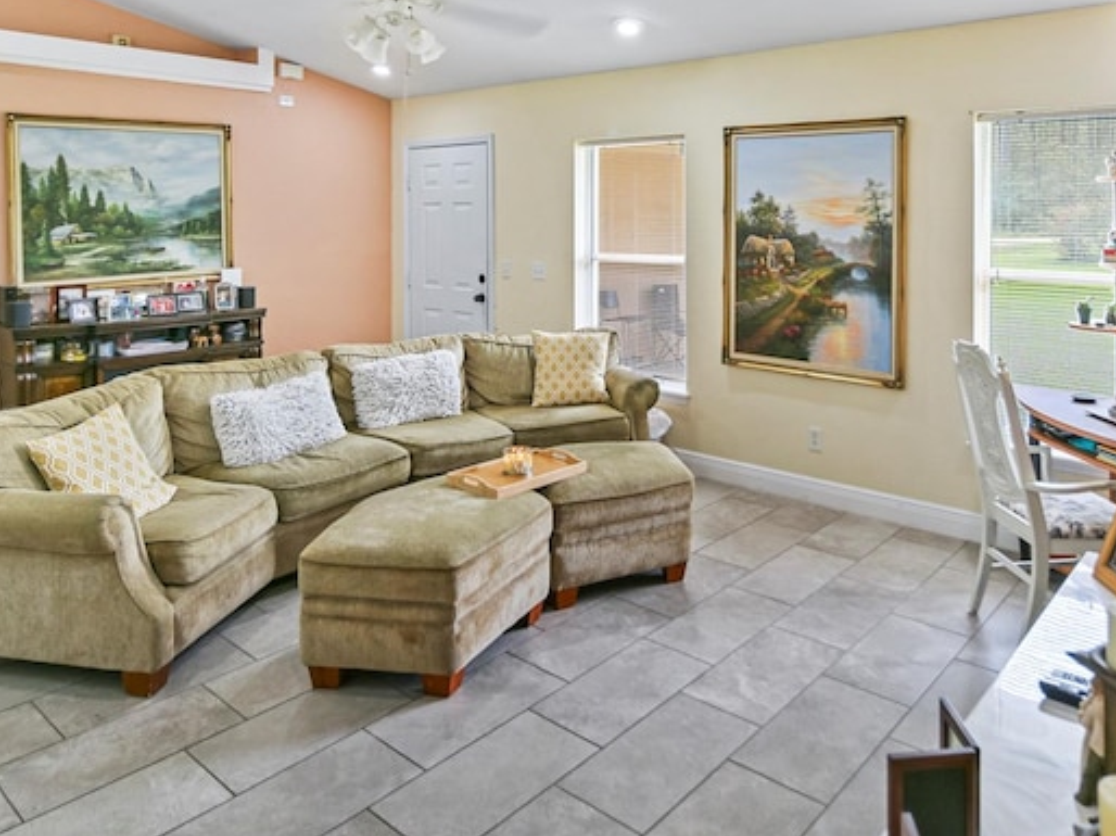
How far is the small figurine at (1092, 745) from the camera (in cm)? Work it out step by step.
Edge pixels: (1095, 680), (1087, 809)
Physical span ≈ 14.2 cm
Span in the image = sqrt((1095 - 1087)^2 + (809 - 680)^2) = 129 px
Focal length ≈ 950 px
Depth = focal length * physical span / span in the image = 950 * 14.2 / 129 = 104.6 cm
